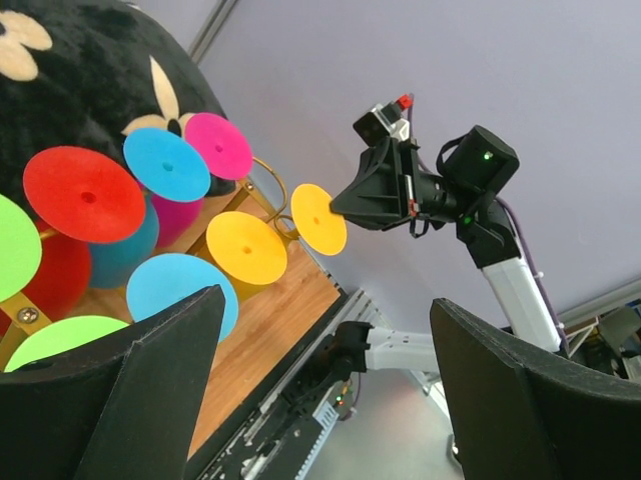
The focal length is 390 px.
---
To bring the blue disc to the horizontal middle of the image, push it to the right.
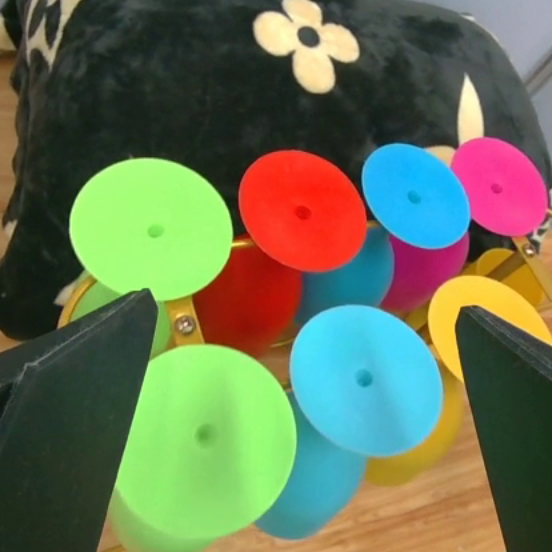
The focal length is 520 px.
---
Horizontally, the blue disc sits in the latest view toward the right.
